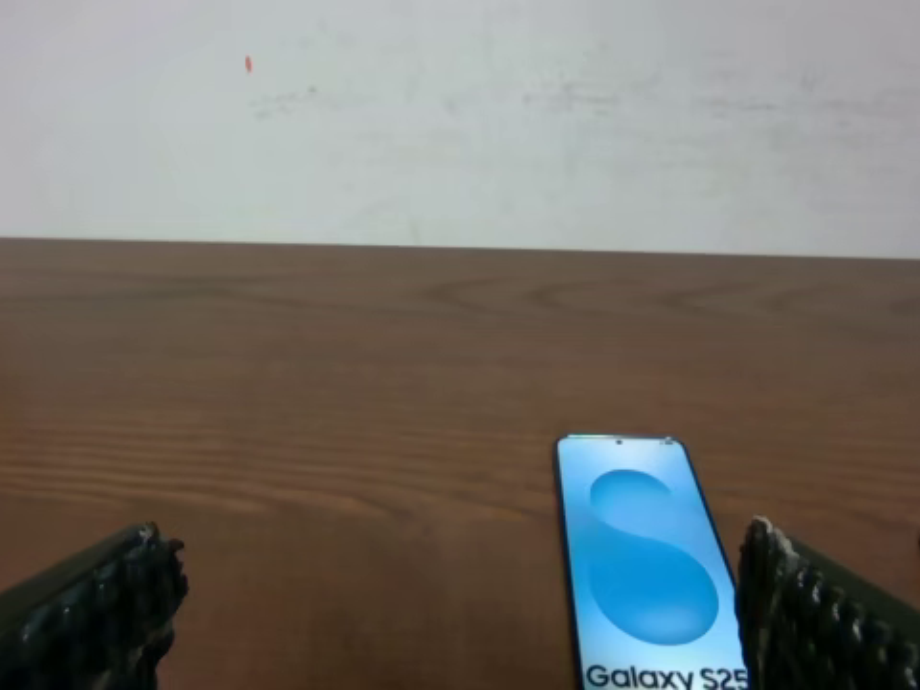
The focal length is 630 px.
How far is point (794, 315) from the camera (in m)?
0.507
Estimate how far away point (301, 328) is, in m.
0.481
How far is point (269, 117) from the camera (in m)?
0.563
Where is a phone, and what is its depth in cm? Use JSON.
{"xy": [648, 575], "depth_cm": 28.1}
